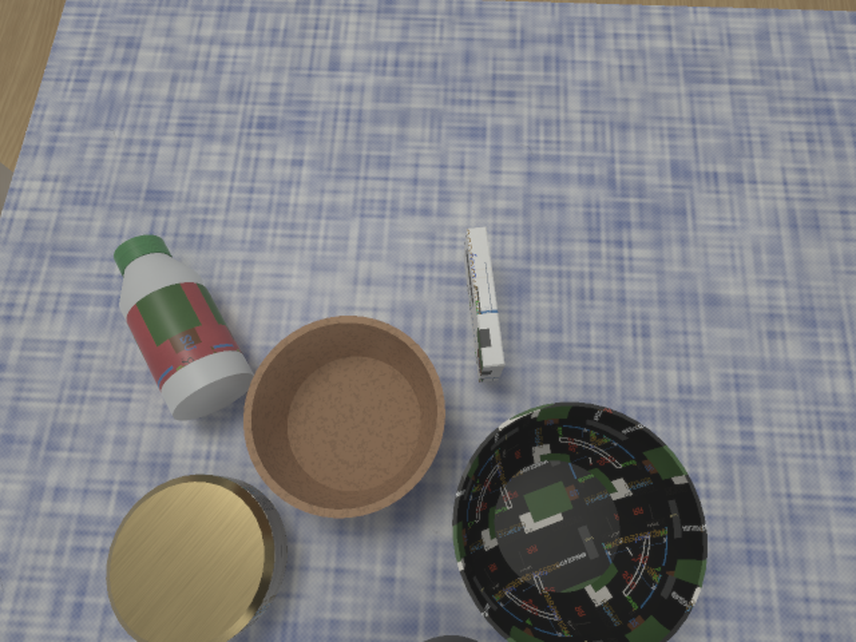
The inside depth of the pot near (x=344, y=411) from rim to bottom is 3.7cm.
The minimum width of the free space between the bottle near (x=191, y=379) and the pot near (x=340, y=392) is 1.1cm.
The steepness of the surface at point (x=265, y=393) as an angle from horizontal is 80°.
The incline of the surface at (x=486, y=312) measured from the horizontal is 0°.
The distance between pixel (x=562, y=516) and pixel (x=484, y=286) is 13.3cm.
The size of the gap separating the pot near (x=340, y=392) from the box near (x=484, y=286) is 2.5cm.
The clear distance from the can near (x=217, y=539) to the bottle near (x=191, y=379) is 3.2cm.
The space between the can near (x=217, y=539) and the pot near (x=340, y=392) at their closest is 1.3cm.
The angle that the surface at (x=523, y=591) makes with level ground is 54°.
